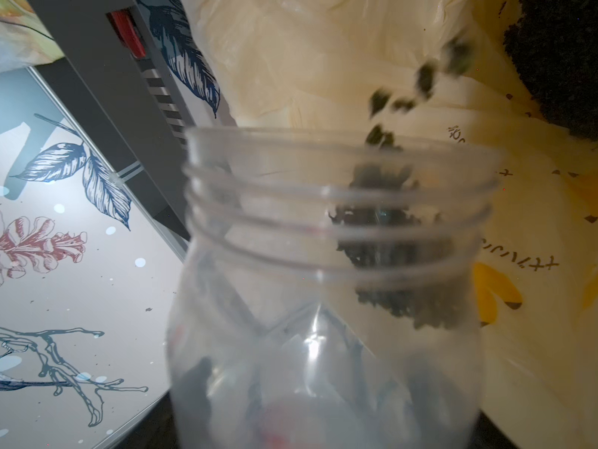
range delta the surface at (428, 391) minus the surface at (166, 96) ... -13 cm
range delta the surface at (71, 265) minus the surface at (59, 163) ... 6 cm
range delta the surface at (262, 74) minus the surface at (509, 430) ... 6 cm
